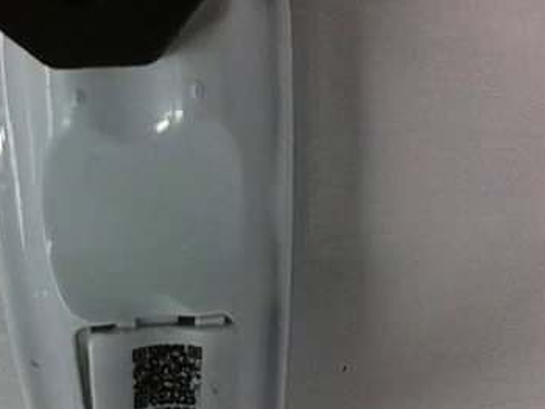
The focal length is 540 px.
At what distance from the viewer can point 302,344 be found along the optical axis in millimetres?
113

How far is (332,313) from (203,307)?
0.134ft

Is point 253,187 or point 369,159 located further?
point 369,159

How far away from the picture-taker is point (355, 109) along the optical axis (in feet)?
0.333

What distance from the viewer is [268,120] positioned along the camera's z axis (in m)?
0.085

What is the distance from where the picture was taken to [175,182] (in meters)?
0.075

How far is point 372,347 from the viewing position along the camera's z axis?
11.9 cm

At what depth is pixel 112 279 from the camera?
0.076 meters

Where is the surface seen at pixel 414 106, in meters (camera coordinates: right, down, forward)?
(0.029, -0.020, 0.105)

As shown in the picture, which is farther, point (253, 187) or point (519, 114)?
point (519, 114)

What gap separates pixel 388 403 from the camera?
0.414ft

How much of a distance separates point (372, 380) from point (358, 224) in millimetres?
40

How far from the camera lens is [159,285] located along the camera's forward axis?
7.8 centimetres

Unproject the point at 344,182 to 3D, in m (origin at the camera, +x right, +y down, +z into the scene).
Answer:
(0.014, -0.004, 0.105)

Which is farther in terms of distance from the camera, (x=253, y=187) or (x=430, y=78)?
(x=430, y=78)

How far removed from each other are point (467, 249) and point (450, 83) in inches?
1.50

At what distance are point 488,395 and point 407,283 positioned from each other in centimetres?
5.2
